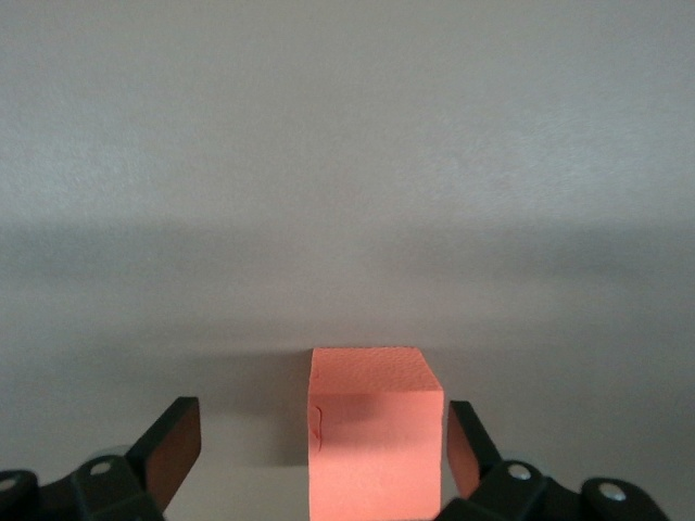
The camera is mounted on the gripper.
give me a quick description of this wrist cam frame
A coral-coloured block sits between two black gripper fingers with reddish inner pads, against a plain grey surface.
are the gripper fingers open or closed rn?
open
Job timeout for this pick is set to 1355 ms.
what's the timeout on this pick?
The pick timeout is 1355 ms.
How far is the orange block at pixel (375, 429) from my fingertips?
1.0 inches.
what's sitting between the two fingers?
a coral-coloured block
